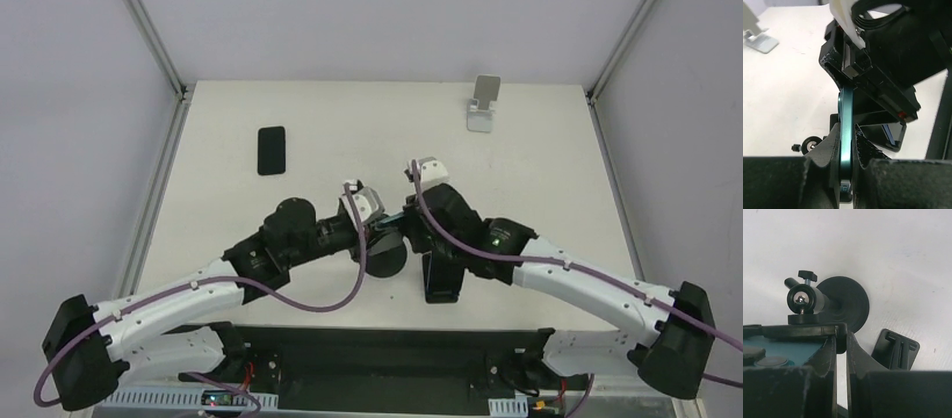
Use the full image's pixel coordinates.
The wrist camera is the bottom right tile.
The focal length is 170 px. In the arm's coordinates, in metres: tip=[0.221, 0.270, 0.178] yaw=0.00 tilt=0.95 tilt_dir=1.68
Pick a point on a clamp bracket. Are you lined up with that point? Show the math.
Clamp bracket: at (786, 331)
Where the gripper would land if lowered straight down: (857, 330)
Gap right in the picture ≈ -0.041 m
Gap up in the picture ≈ 0.005 m
Picture right, in the arm's axes = (cos(yaw), sin(yaw)) = (cos(0.00), sin(0.00)) = (1.000, 0.000)
Picture up, in the arm's axes = (-sin(yaw), cos(yaw)) = (0.000, 1.000)
Move = gap right · picture right + gap up · picture up = -0.041 · (1.000, 0.000) + 0.005 · (0.000, 1.000) = (-0.041, 0.005) m
New position = tip + move = (0.221, 0.270) + (-0.041, 0.005) = (0.180, 0.275) m
Length of the move = √((-0.041)² + 0.005²) = 0.041 m
Lined up (within 0.02 m)? 0.041 ≥ 0.02, so no
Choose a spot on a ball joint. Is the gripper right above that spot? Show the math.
Ball joint: at (803, 298)
Where the gripper would land if lowered straight down: (857, 330)
Gap right in the picture ≈ -0.030 m
Gap up in the picture ≈ 0.032 m
Picture right, in the arm's axes = (cos(yaw), sin(yaw)) = (cos(0.00), sin(0.00)) = (1.000, 0.000)
Picture up, in the arm's axes = (-sin(yaw), cos(yaw)) = (0.000, 1.000)
Move = gap right · picture right + gap up · picture up = -0.030 · (1.000, 0.000) + 0.032 · (0.000, 1.000) = (-0.030, 0.032) m
New position = tip + move = (0.221, 0.270) + (-0.030, 0.032) = (0.191, 0.302) m
Length of the move = √((-0.030)² + 0.032²) = 0.044 m
Lined up (within 0.02 m)? 0.044 ≥ 0.02, so no
